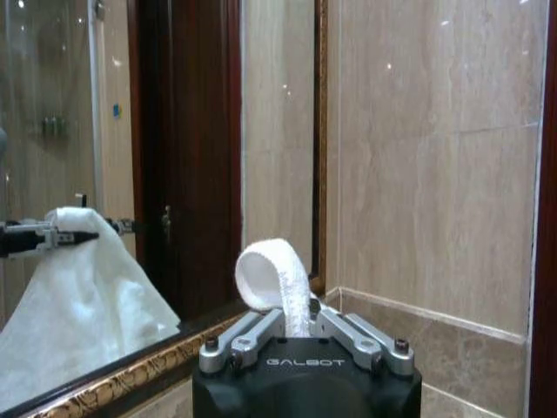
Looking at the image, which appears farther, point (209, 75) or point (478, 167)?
point (209, 75)

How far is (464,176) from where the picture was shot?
566 mm

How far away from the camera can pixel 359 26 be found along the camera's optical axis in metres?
0.706

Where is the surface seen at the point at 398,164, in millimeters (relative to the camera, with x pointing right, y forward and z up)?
(270, 648, 84)

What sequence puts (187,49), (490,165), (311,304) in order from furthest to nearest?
(187,49), (490,165), (311,304)

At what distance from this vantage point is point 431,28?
1.983 feet

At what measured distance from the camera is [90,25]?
1627 millimetres

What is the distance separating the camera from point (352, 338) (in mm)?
146

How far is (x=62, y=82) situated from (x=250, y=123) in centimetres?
154.0

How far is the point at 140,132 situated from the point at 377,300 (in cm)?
124.7

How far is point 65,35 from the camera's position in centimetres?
178.7

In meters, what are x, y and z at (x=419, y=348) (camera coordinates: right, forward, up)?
(0.301, 0.606, -0.221)

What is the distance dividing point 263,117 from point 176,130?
64.4cm

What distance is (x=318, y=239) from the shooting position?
62.6 cm

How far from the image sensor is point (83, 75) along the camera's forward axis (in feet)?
5.641

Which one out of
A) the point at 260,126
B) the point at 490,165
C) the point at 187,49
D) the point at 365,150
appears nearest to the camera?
the point at 490,165

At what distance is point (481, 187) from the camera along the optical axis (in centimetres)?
54.7

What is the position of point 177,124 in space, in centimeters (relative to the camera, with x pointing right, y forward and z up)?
(-49.3, 135.0, 31.5)

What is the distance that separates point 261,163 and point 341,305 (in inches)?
16.33

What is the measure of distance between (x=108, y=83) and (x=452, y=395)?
1.883 meters

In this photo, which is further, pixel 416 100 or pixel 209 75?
pixel 209 75

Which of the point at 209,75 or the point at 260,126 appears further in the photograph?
the point at 209,75

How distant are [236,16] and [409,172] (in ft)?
2.271
